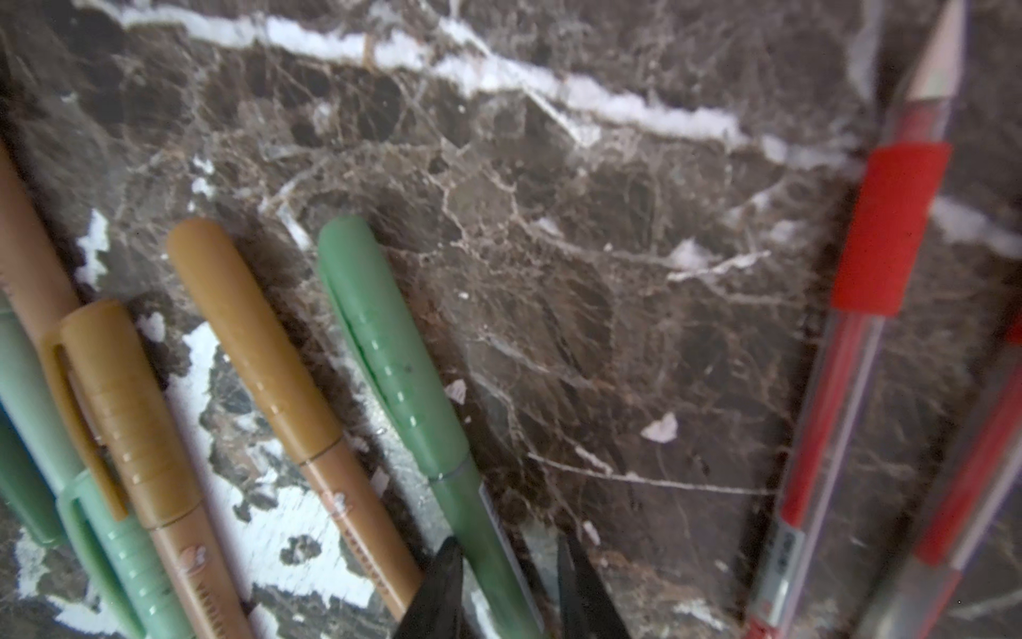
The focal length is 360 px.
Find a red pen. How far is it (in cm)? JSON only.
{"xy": [906, 165], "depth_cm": 6.4}
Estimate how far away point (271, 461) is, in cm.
10.4
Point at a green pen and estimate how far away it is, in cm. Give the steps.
Pixel: (370, 309)
Opposite edges: (404, 443), (458, 419)
Size in the image = √((458 − 404)² + (443 − 419)²) = 59 px
Actual size ≈ 1.3 cm
Depth = focal length × actual size ÷ size in the image = 360 × 1.3 ÷ 59 = 7.9 cm
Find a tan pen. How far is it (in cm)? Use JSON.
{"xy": [211, 267], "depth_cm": 8.2}
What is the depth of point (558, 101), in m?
0.077
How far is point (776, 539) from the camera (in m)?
0.086
